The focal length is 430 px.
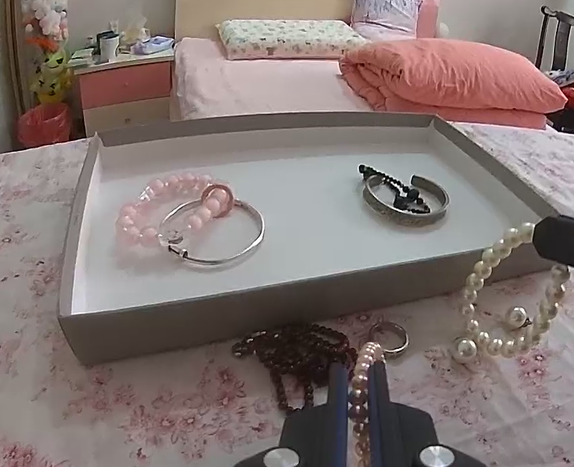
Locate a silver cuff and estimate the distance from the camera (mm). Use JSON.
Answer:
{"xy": [406, 204], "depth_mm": 307}

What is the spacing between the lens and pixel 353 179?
0.35m

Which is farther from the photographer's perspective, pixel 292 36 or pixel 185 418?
pixel 292 36

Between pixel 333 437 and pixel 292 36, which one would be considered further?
pixel 292 36

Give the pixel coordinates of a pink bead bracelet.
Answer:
[152,226]

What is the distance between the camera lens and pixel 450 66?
1.20 metres

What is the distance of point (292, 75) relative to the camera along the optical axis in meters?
1.57

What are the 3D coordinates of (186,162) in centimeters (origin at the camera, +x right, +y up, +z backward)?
(-8.6, 6.0, -34.9)

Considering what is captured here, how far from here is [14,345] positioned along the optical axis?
7.69 inches

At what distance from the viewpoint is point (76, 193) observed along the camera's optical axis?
0.834 ft

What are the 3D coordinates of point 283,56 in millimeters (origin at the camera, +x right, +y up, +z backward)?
(-35, 777, -1755)

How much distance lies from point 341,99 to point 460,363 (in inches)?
52.25

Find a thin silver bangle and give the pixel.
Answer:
[239, 243]

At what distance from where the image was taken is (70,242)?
8.57 inches

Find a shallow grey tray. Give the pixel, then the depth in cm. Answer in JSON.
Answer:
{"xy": [194, 316], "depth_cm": 19.0}

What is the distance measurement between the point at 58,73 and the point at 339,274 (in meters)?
2.06

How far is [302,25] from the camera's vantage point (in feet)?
6.36

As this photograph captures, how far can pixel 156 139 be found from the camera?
34.5 cm

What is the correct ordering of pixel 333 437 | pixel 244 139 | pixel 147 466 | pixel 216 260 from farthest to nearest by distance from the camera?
pixel 244 139, pixel 216 260, pixel 147 466, pixel 333 437

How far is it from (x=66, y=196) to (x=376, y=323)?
0.26 m

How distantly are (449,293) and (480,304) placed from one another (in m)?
0.02
